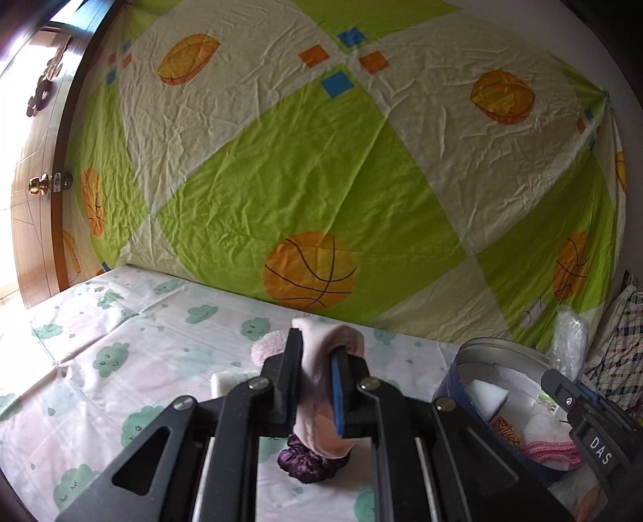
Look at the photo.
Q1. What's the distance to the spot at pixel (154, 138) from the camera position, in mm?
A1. ~333mm

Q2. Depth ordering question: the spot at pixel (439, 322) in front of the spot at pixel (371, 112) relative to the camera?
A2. no

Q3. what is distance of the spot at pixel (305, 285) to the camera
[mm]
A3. ~394mm

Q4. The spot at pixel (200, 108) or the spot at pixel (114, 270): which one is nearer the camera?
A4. the spot at pixel (200, 108)

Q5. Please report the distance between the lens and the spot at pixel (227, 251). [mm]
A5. ~388mm

